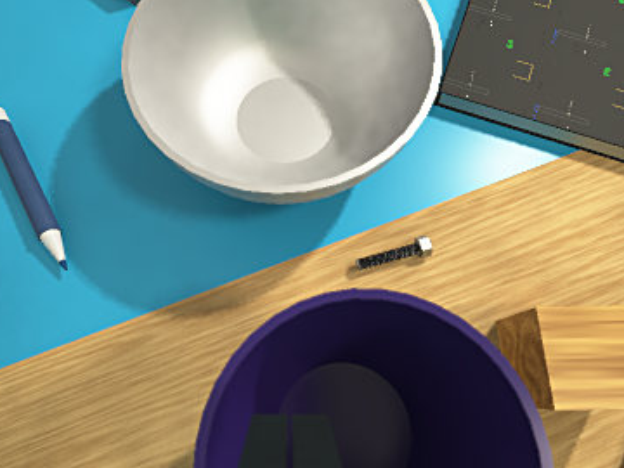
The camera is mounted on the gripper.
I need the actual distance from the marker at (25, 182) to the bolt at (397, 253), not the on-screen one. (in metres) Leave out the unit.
0.188

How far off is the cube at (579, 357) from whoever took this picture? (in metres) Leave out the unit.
0.170

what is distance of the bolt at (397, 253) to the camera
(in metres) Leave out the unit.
0.214

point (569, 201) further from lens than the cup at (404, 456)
yep

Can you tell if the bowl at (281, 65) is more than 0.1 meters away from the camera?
yep

